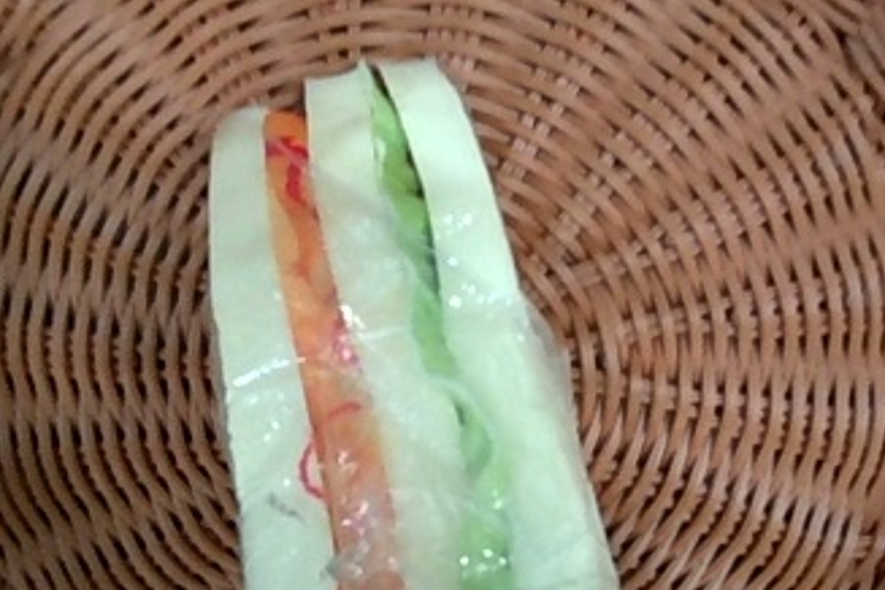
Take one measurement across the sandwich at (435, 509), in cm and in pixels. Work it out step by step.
Physical span ≈ 5.1 cm
Edge pixels: (241, 531), (591, 492)
Apparent span = √((591 − 241)² + (531 − 492)²) = 352 px
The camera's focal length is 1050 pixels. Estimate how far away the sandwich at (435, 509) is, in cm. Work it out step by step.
Depth = focal length × physical span ÷ apparent span = 1050 × 5.1 ÷ 352 = 15.2 cm
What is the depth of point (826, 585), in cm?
23.0
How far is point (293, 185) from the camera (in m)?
0.182
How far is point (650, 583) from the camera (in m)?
0.233
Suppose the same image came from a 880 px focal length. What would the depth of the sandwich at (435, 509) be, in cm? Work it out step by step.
Depth = focal length × physical span ÷ apparent span = 880 × 5.1 ÷ 352 = 12.8 cm
